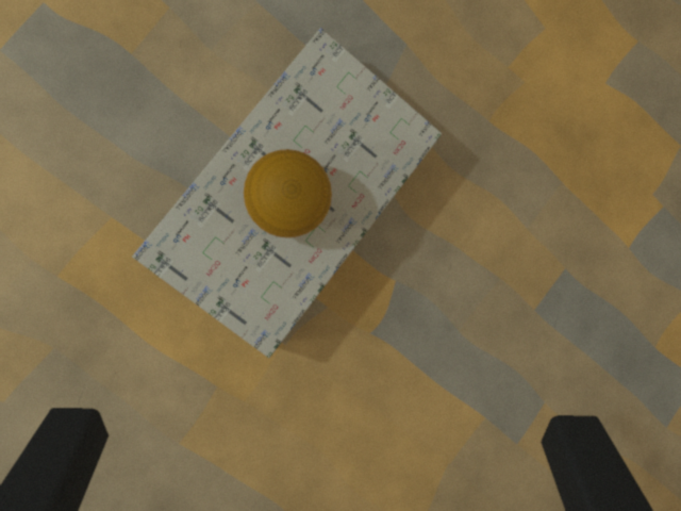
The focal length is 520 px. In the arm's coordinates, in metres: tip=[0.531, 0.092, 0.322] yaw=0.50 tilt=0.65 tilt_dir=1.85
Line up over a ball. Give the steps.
Ball: pixel (287, 193)
Spot straight below the gripper: (268, 299)
Offset right in the picture ≈ 0.007 m
Offset up in the picture ≈ 0.068 m
Picture right, in the arm's axes = (cos(yaw), sin(yaw)) = (cos(0.50), sin(0.50)) = (0.878, 0.479)
Picture up, in the arm's axes = (-sin(yaw), cos(yaw)) = (-0.479, 0.878)
Move = offset right · picture right + offset up · picture up = 0.007 · (0.878, 0.479) + 0.068 · (-0.479, 0.878) = (-0.026, 0.063) m
Target = tip + move = (0.531, 0.092) + (-0.026, 0.063) = (0.505, 0.155) m
Length of the move = √((-0.026)² + 0.063²) = 0.068 m
Lined up to begin with (within 0.02 m)? 0.068 ≥ 0.02, so no
